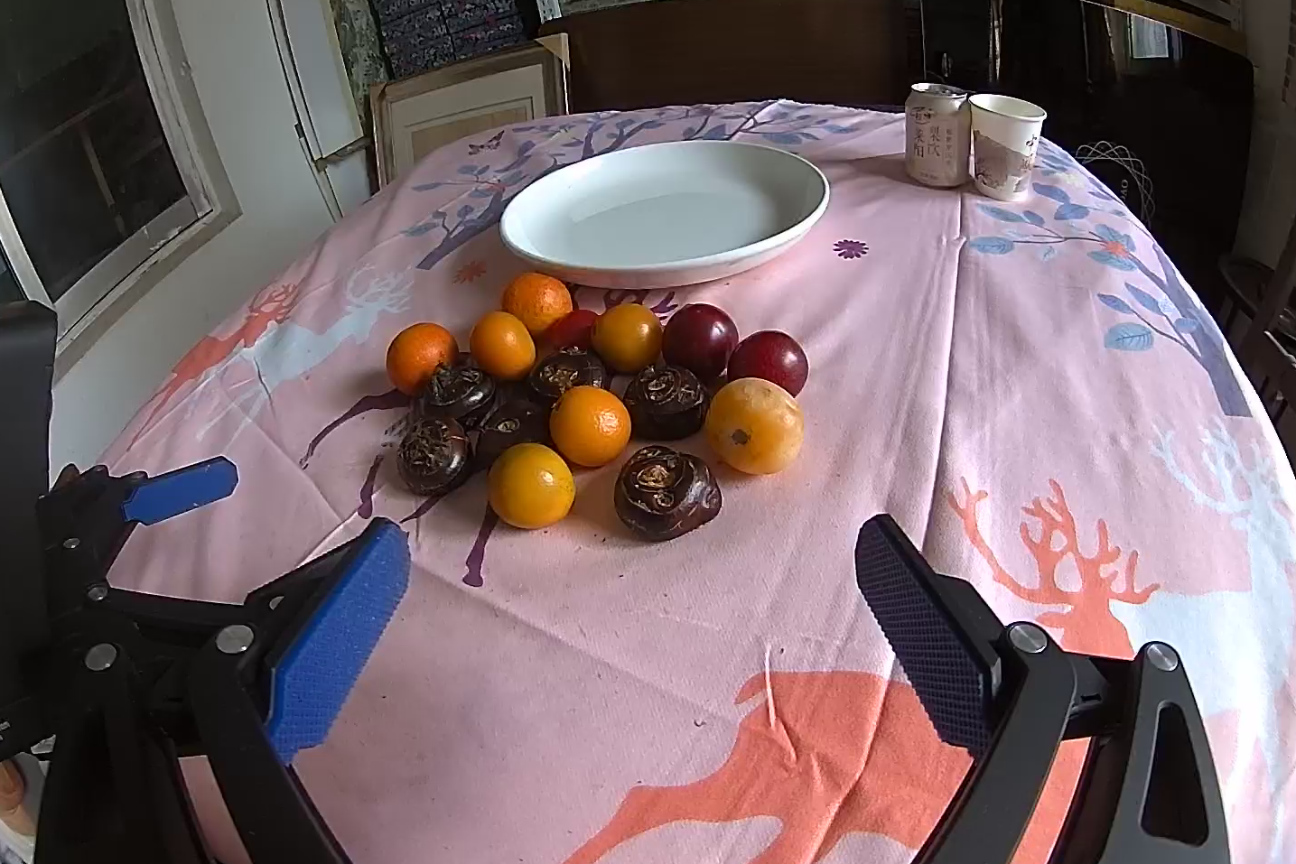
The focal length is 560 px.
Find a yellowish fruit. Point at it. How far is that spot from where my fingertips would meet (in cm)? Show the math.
Where the fingertips would meet: pixel (639, 519), depth ≈ 12.9 cm
Yellowish fruit: pixel (532, 489), depth ≈ 22.2 cm
Forward = object depth − fingertip depth = 22.2 − 12.9 = 9.3 cm
Right of the fingertips ≈ -4.3 cm
Down from the fingertips ≈ 1.4 cm
Straight-line distance = √(forward² + right² + down²) = √(9.3² + (-4.3)² + 1.4²) = 10.3 cm
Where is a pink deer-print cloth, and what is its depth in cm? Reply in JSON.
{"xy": [582, 713], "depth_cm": 16.2}
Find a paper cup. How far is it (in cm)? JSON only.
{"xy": [1003, 123], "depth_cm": 35.3}
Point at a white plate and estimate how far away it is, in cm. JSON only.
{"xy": [673, 212], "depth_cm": 45.2}
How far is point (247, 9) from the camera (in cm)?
98.3
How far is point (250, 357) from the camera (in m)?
0.393
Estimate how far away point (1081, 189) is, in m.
0.386
